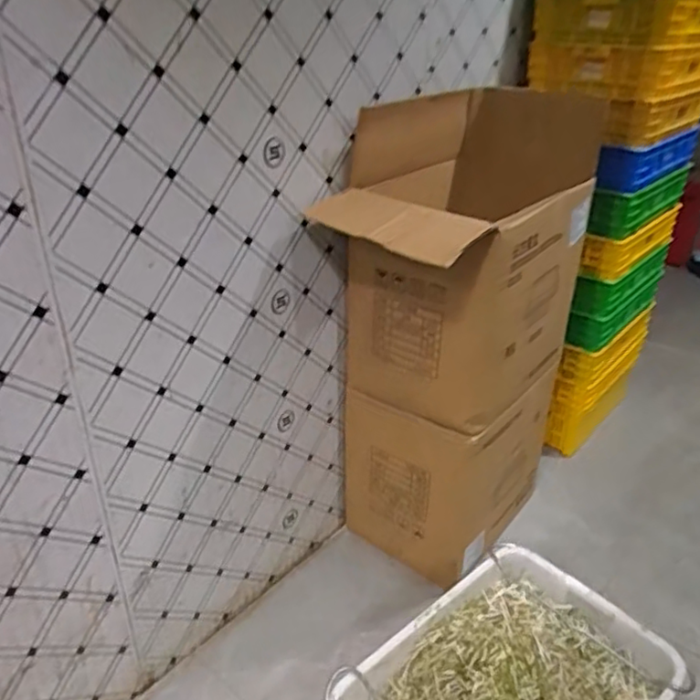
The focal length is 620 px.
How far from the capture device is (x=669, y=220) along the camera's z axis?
2.150 m

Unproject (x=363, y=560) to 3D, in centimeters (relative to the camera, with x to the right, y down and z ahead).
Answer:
(3.8, 60.1, 177.8)

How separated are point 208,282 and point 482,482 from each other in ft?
2.784

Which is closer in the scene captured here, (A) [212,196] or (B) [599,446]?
(A) [212,196]

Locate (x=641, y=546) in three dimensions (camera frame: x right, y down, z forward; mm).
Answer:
(906, 611, 1932)

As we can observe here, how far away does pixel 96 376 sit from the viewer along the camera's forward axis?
1.100 meters

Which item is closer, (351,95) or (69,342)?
(69,342)

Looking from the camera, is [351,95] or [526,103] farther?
[526,103]

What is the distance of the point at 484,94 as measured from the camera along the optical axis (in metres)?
1.659

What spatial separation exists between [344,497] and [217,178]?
1.057 meters

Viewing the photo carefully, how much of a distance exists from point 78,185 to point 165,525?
0.749 metres

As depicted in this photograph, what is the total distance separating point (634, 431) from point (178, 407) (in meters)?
1.824

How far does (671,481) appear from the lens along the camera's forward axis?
7.048ft

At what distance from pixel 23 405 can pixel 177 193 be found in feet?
1.449

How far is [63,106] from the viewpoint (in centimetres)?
91.1

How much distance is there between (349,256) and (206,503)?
2.184ft

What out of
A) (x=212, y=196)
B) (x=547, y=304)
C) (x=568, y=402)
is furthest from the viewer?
(x=568, y=402)

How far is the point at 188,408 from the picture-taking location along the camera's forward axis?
4.242ft

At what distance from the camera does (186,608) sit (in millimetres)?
1501

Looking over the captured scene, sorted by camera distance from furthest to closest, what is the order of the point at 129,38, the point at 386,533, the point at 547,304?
the point at 386,533 → the point at 547,304 → the point at 129,38

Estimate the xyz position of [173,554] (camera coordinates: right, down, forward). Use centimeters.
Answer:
(-39.8, 45.9, 140.1)

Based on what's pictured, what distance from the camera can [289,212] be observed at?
1.336 m

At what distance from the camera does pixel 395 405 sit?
1601mm
